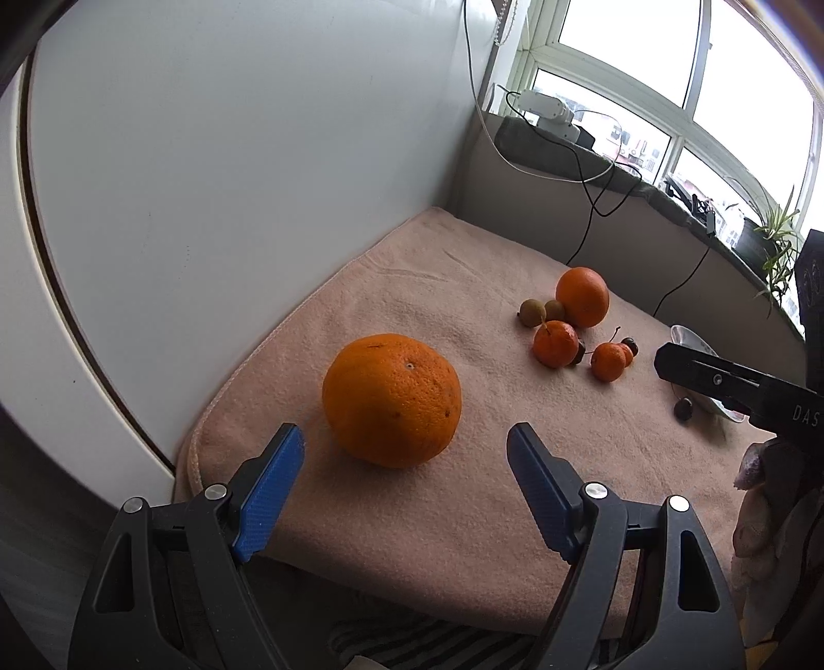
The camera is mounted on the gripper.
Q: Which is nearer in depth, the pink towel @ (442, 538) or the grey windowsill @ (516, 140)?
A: The pink towel, it seems.
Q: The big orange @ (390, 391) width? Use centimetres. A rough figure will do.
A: Something like 7 cm.
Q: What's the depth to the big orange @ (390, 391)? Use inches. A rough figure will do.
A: About 5 in from the camera.
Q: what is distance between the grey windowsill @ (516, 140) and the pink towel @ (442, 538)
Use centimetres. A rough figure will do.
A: It's about 60 cm.
